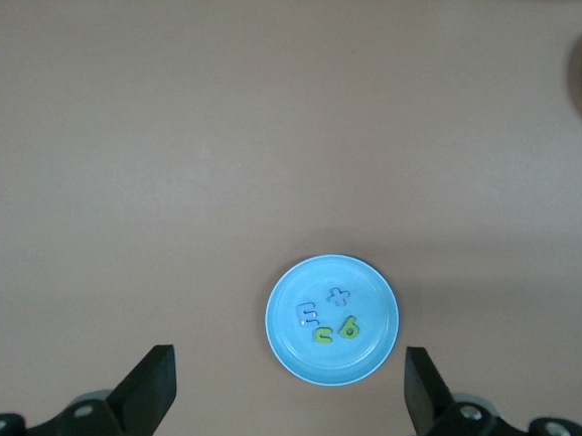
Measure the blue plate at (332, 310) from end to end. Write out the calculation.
Actual span ≈ 19.9 cm
Edges: (265, 320), (398, 320)
Span in the image = 398 − 265 = 133 px
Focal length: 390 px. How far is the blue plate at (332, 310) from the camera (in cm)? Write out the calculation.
Depth = focal length × actual span ÷ span in the image = 390 × 19.9 ÷ 133 = 58.4 cm
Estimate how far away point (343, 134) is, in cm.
60.2
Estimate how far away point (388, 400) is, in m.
0.614
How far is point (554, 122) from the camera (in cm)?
60.6
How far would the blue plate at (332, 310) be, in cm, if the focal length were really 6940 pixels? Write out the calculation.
Depth = focal length × actual span ÷ span in the image = 6940 × 19.9 ÷ 133 = 1038.4 cm
